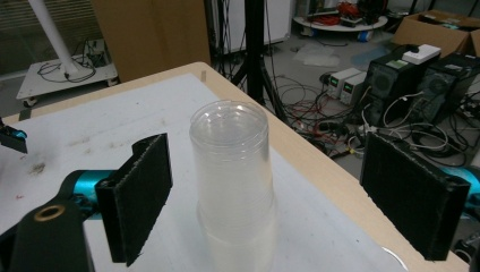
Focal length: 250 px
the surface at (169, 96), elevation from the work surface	0.0 centimeters
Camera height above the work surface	27.5 centimeters
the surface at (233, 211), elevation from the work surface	12.7 centimeters
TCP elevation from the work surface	19.7 centimeters
